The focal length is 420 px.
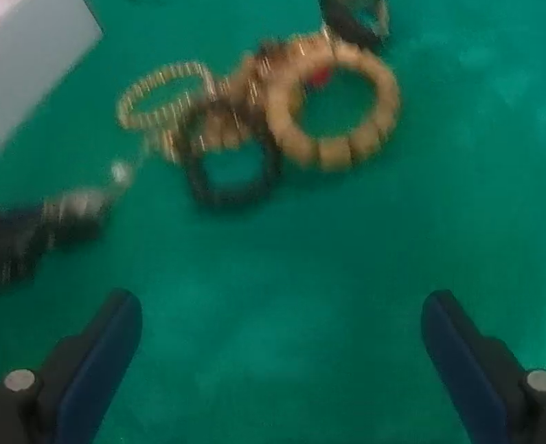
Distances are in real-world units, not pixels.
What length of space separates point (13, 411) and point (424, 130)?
0.743 ft

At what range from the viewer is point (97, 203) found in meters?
0.253

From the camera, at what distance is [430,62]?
250mm

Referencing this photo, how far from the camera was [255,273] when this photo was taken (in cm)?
20.8

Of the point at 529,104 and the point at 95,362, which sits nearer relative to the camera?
the point at 95,362

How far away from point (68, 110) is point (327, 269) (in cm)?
28.8

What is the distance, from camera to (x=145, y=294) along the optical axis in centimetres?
21.9

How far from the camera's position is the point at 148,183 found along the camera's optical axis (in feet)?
0.868

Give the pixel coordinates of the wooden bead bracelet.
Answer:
(335,113)

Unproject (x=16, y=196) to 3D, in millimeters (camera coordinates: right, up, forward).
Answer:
(-212, 16, 303)

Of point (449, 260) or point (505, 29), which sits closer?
point (449, 260)

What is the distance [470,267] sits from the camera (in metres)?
0.175

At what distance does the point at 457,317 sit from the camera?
0.095 meters

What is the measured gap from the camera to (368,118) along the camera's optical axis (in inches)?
9.02

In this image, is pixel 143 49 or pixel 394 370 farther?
pixel 143 49

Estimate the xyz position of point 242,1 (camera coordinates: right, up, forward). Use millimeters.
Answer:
(-30, 205, 357)

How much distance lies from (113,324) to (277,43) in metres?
0.235

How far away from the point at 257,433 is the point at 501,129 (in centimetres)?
19.9
